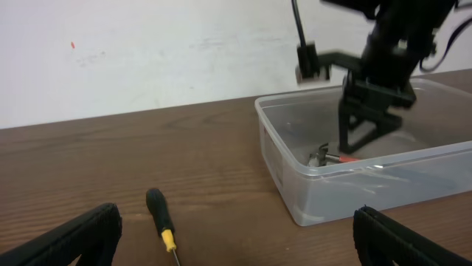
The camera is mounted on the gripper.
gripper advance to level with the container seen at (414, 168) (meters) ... 0.150
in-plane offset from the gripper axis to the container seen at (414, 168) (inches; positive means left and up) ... [-7.8, -3.1]
